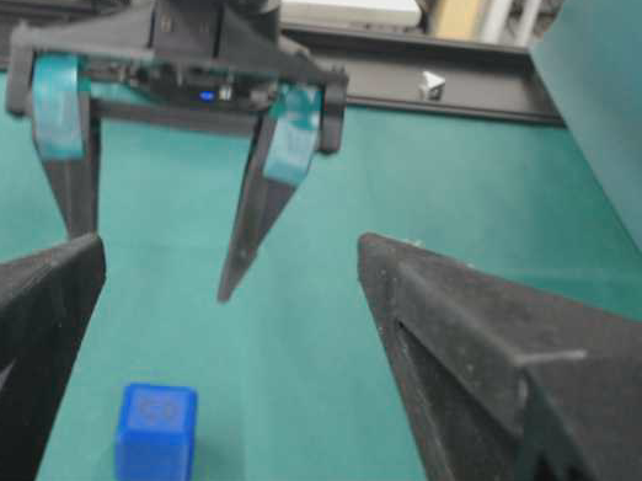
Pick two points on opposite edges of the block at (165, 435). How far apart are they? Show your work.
Real size ≈ 3.8 cm
Edges: (117, 432), (193, 437)
Size in the image = √((193 - 117)² + (437 - 432)²) = 76 px
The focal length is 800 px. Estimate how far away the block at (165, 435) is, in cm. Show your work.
Depth = focal length × real size / size in the image = 800 × 3.8 / 76 = 40.0 cm
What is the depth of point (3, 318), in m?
0.11
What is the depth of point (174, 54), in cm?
28.7
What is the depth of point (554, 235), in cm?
65.8
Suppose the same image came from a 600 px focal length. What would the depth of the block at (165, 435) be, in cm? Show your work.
Depth = focal length × real size / size in the image = 600 × 3.8 / 76 = 30.0 cm
